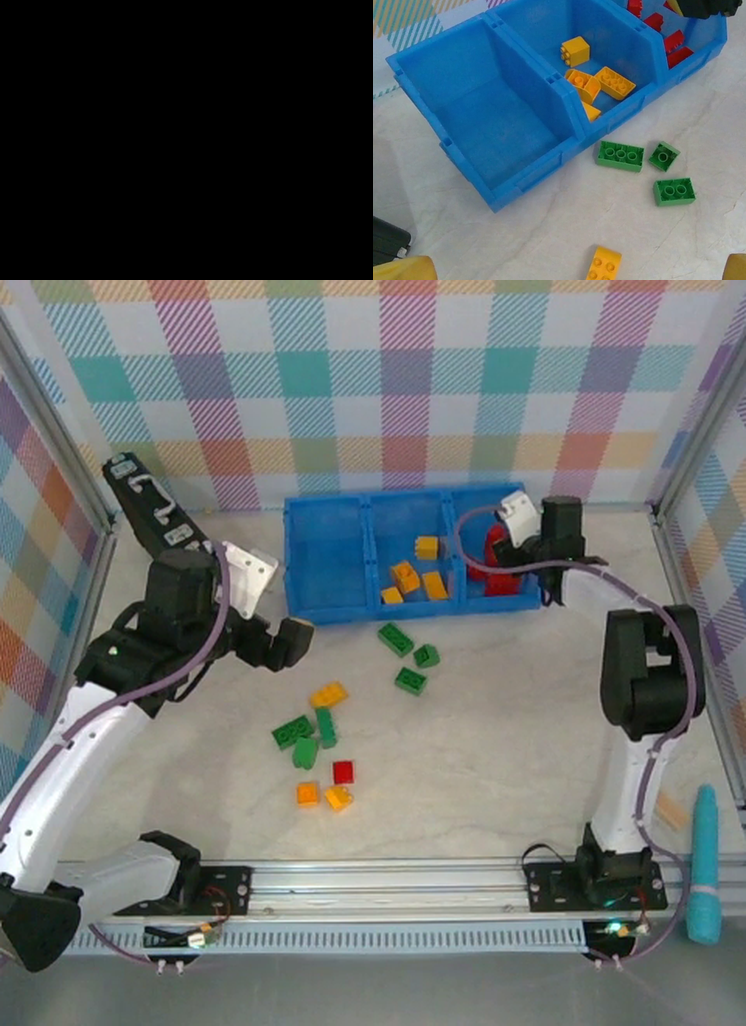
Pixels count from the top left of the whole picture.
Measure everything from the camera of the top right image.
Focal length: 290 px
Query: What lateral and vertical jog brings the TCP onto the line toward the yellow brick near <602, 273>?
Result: right 3.0 cm, down 19.3 cm
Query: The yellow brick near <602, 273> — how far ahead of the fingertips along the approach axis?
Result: 17.8 cm
